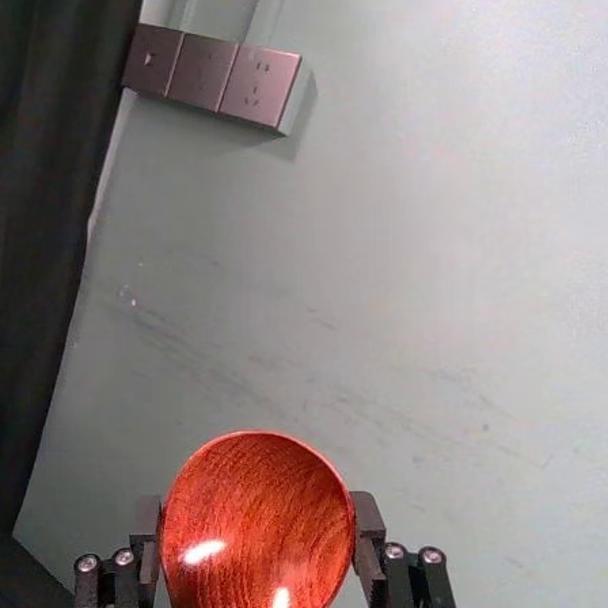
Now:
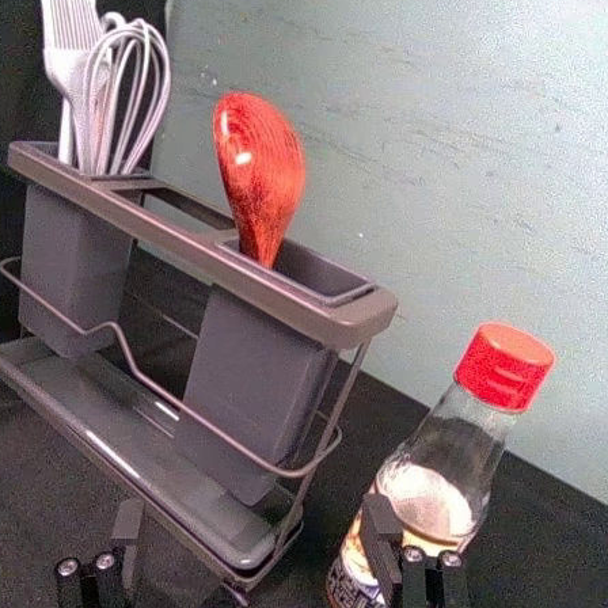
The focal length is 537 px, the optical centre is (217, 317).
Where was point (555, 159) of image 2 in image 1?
[485, 458]
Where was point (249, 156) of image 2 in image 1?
moved
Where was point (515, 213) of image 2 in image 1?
[444, 507]
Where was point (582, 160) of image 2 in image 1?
[513, 466]
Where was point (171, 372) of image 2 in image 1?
out of view
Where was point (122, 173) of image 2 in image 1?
out of view
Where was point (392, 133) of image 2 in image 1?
[315, 395]
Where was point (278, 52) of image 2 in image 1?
[201, 288]
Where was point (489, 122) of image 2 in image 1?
[415, 406]
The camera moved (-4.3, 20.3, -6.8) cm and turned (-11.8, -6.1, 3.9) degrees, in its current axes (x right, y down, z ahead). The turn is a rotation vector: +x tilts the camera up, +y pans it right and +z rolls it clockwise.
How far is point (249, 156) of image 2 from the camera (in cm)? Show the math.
In image 1: it moved, so can't triangulate
Depth ≈ 23.6 cm
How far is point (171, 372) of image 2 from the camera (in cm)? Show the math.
In image 1: out of view, so can't triangulate
Depth ≈ 44.2 cm
